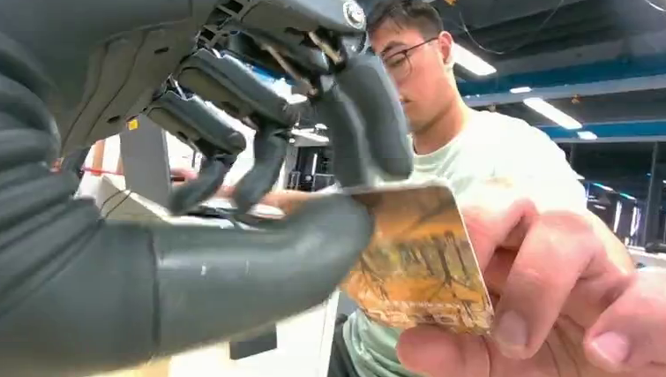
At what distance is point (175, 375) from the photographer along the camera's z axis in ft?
1.300

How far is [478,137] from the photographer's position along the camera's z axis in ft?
2.066

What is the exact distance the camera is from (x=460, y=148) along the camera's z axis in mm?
631

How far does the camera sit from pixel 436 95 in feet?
2.077

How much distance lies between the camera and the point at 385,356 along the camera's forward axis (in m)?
0.681

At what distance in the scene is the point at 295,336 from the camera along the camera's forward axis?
0.473m
